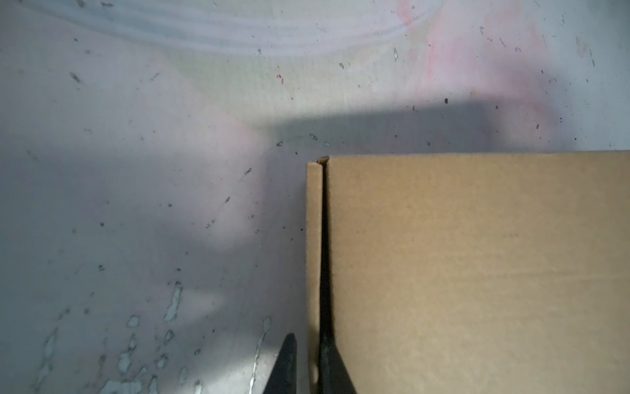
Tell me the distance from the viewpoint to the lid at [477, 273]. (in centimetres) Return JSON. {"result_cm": 10.8}
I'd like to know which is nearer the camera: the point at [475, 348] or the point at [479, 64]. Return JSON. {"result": "point at [475, 348]"}
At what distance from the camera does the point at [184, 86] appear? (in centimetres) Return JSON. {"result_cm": 10.7}
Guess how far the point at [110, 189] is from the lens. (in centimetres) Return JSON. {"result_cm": 9.5}
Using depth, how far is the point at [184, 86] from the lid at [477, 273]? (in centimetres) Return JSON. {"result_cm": 16.6}
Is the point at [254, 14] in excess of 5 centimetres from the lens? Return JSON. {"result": true}
